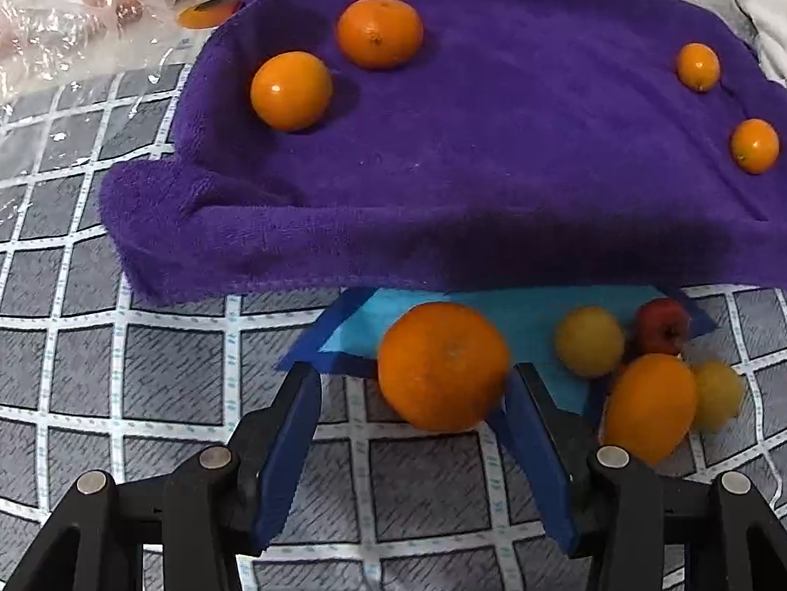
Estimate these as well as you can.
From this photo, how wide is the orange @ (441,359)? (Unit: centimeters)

3.7

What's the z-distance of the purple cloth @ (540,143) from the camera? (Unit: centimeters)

18.8

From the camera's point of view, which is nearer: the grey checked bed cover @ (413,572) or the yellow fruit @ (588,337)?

grey checked bed cover

